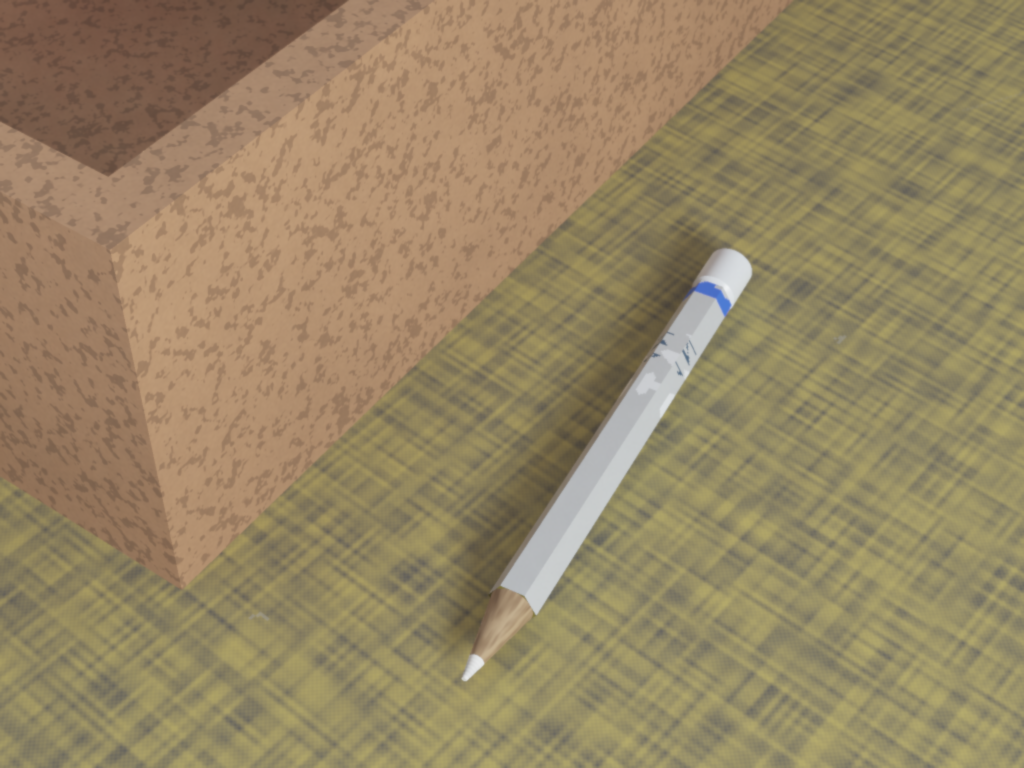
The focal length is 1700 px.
[request] please estimate depth for the pencil @ (608,456)
I need it in m. Leave out the unit.
[reply] 0.291
[request] Check: point (323,351) nearer than 0.18 metres to camera? True or false?
[reply] false
[request] What's the length of the vector from point (586,207) to the pencil @ (608,456) in m? Leave out the unit.
[reply] 0.076
[request] So how far away from us is point (178,569) in this picture in m? Leave out the unit.
[reply] 0.277
[request] Would point (666,187) be farther from the viewpoint than point (366,763)? True or false?
[reply] true
[request] I need to know which is nearer the camera, point (306,223) or point (586,207).
[reply] point (306,223)
[request] How far into the scene is point (288,309), counting from the camera in m? Leave out the unit.
[reply] 0.271
[request] How long would a straight line from point (306,223) to point (288,309) be in m? Leave out the unit.
[reply] 0.015
